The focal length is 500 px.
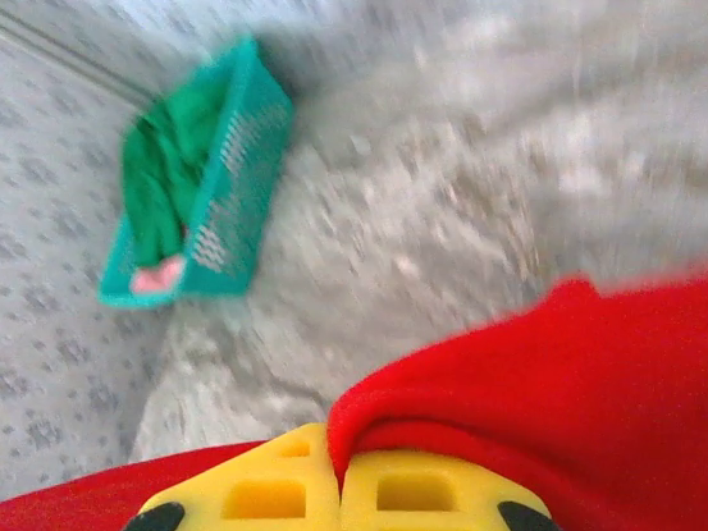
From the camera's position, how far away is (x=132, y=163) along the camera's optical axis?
28.50 inches

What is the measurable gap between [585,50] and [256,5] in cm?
37.4

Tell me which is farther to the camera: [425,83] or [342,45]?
[342,45]

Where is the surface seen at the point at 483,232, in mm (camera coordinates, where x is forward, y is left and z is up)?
(399, -102, 26)

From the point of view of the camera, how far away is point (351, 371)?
1.466ft

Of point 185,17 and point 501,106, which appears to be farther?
point 185,17

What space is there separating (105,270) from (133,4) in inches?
13.96

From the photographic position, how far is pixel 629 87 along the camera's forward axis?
353 millimetres

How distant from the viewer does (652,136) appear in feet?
1.08

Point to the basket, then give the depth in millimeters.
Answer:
[223, 195], 573 millimeters

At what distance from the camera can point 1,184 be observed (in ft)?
2.16

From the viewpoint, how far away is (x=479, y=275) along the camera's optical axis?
0.39 metres

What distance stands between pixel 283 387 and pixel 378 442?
17.37 inches

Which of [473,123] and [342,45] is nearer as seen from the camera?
[473,123]

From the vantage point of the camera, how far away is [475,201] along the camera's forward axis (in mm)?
414

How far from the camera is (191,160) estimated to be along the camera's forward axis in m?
0.62

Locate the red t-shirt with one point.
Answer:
[589, 385]

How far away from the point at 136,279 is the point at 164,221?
0.10 meters

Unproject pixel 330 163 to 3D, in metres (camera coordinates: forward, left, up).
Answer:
(0.580, 0.027, 0.119)
